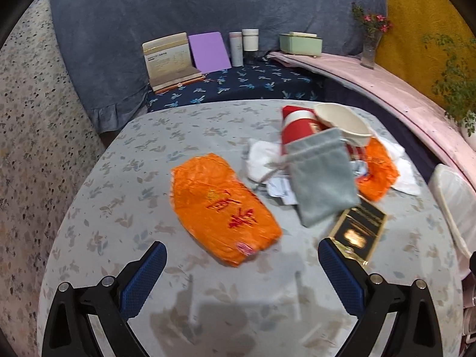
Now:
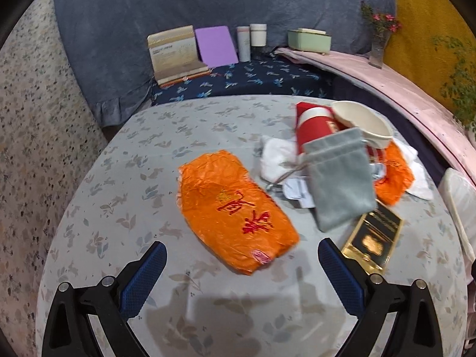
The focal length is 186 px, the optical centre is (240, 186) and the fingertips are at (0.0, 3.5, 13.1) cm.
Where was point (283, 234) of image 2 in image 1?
[266, 228]
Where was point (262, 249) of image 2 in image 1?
[246, 241]
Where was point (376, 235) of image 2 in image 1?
[359, 229]
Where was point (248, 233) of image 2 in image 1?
[233, 227]
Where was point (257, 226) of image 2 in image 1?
[241, 221]
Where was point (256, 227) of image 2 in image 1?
[241, 222]
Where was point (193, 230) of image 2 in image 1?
[184, 226]
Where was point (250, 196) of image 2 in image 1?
[237, 195]
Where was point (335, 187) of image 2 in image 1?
[316, 184]
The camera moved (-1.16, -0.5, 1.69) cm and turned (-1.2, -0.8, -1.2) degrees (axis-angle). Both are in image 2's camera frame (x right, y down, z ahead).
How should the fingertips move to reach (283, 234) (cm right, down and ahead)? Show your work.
Same point in image 1: (266, 228)
Lens distortion: too large to triangulate
Depth by eye ≈ 16.0 cm
Right of the camera ≈ 3.8 cm
Down from the camera ≈ 4.3 cm
Offset = (right, down, depth) - fingertips = (3.8, 4.3, 16.0) - (0.0, 3.5, 13.1) = (3.8, 0.8, 2.9) cm
Between the fingers? no
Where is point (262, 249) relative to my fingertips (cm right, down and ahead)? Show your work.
Same point in image 1: (246, 241)
Lens distortion: small
Without the rotation = (246, 241) rotated by (1.2, 0.8, 1.2) degrees = (247, 237)
Parallax in x = 247 - 262 = -15 px
Pixels from centre = 247 - 240 = 7 px
Depth = (focal length * move right - pixels from centre * move ahead) / parallax = (186 * (-1.16) - 7 * 1.69) / (-15) = (-215.76 - 11.83) / (-15) = -227.59 / (-15) = 15.2 cm
Right of the camera ≈ 1.9 cm
Down from the camera ≈ 5.4 cm
Offset = (right, down, depth) - fingertips = (1.9, 5.4, 15.2) - (0.0, 3.5, 13.1) = (1.9, 1.9, 2.1) cm
Between the fingers? no
